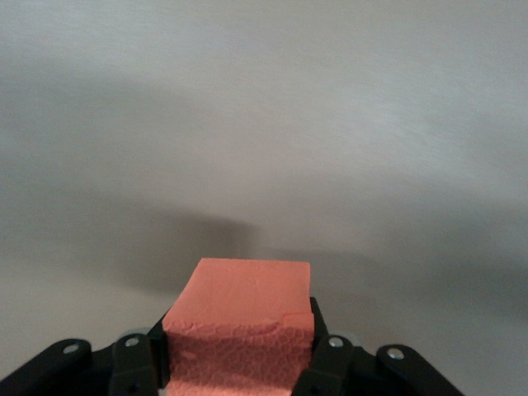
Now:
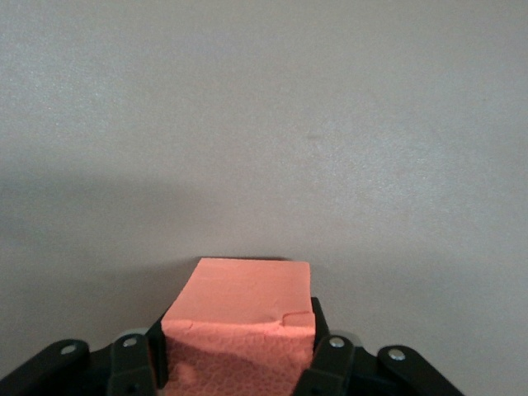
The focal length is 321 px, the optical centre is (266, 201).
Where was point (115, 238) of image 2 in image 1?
[346, 307]
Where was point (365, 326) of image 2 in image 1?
[497, 365]
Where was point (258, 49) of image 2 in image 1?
[463, 188]
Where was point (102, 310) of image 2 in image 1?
hidden
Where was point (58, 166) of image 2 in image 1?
[316, 264]
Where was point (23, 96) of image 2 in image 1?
[300, 221]
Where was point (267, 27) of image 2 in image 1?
[472, 172]
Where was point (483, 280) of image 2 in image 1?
out of view
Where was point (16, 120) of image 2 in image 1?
[293, 236]
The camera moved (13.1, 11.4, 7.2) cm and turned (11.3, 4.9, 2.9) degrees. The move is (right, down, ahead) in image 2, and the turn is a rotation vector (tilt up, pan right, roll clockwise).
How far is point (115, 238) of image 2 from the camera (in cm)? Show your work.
In image 1: (346, 307)
Lens distortion: small
Without the rotation = (346, 307) rotated by (-11.3, -4.9, -2.9) degrees = (330, 376)
Parallax in x = 330 - 115 = 215 px
Pixels from centre = 330 - 266 = 64 px
Depth = (focal length * move right - pixels from centre * move ahead) / parallax = (321 * 13.1 - 64 * 7.2) / 215 = (4205.1 - 460.8) / 215 = 3744.3 / 215 = 17.4 cm
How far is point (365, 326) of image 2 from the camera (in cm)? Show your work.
In image 1: (497, 365)
Lens distortion: small
Without the rotation = (497, 365) rotated by (-11.3, -4.9, -2.9) degrees = (493, 428)
Parallax in x = 493 - 365 = 128 px
Pixels from centre = 493 - 266 = 227 px
Depth = (focal length * move right - pixels from centre * move ahead) / parallax = (321 * 13.1 - 227 * 7.2) / 128 = (4205.1 - 1634.4) / 128 = 2570.7 / 128 = 20.1 cm
